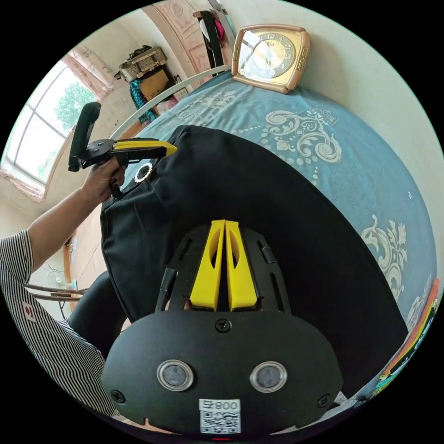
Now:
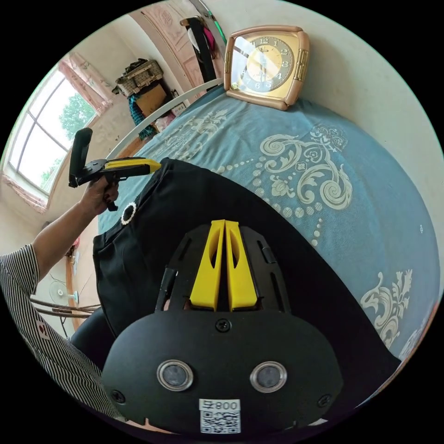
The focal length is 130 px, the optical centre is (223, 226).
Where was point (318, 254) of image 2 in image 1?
[318, 190]
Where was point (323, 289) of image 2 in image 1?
[326, 217]
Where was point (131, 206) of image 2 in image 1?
[146, 166]
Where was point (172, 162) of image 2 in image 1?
[188, 127]
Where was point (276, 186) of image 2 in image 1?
[280, 143]
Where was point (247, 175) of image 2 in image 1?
[256, 136]
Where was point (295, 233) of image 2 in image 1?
[298, 174]
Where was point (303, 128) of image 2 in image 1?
[301, 107]
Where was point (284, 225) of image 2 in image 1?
[288, 168]
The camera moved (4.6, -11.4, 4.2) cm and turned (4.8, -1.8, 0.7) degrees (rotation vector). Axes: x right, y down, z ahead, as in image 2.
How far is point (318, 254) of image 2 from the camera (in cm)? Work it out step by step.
Same point in image 1: (318, 190)
Lens distortion: too large to triangulate
Depth by eye ≈ 19.6 cm
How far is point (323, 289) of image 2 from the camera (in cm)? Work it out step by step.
Same point in image 1: (326, 217)
Lens distortion: too large to triangulate
Depth by eye ≈ 17.3 cm
